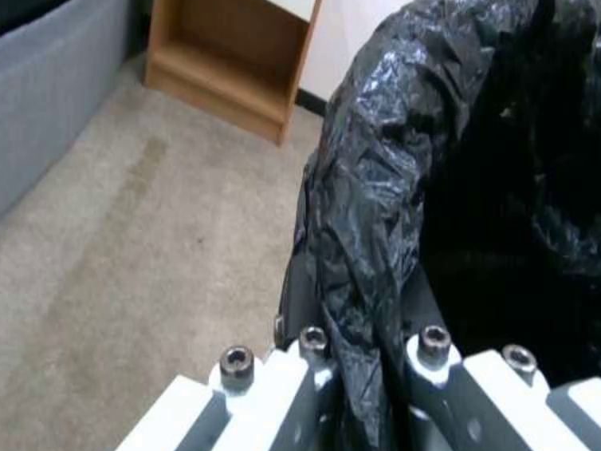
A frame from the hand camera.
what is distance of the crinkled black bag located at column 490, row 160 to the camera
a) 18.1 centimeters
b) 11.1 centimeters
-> a
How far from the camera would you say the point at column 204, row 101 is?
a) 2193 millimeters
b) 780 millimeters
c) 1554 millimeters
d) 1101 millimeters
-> d
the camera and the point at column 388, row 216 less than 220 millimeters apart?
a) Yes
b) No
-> a
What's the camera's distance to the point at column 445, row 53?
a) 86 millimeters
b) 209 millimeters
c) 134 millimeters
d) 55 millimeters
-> c
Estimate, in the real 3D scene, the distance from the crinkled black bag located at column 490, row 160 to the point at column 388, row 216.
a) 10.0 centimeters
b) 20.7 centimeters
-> a
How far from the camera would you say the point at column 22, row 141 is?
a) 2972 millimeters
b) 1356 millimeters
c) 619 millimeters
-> c
